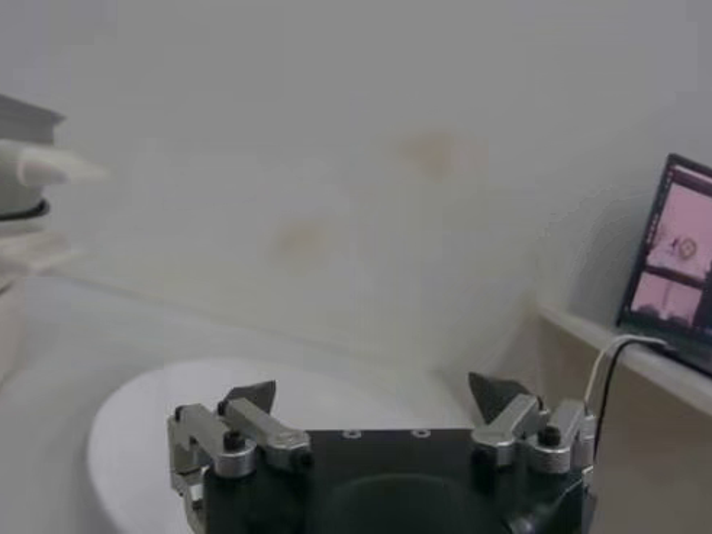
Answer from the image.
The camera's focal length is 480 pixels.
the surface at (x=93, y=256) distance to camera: 26.1 in
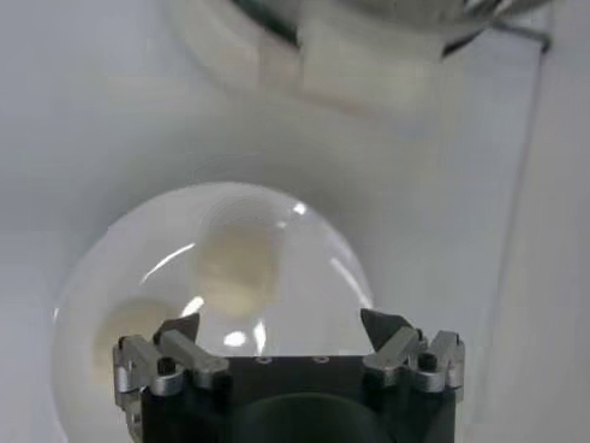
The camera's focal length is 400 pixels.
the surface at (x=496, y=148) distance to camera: 19.7 in
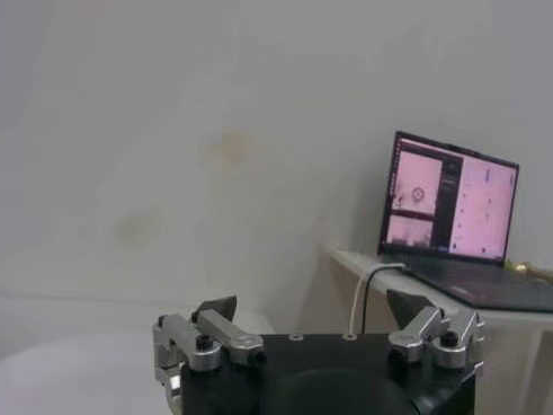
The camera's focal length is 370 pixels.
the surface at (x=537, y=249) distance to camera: 39.0 in
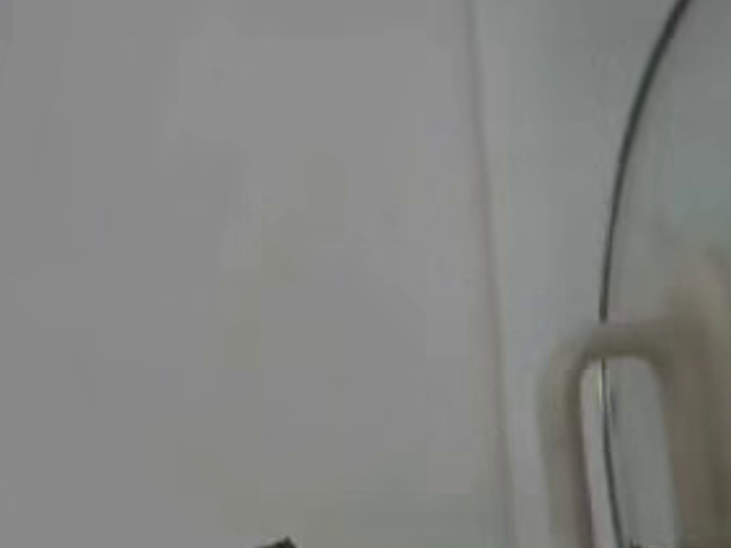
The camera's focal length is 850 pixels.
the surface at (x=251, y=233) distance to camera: 21.8 in
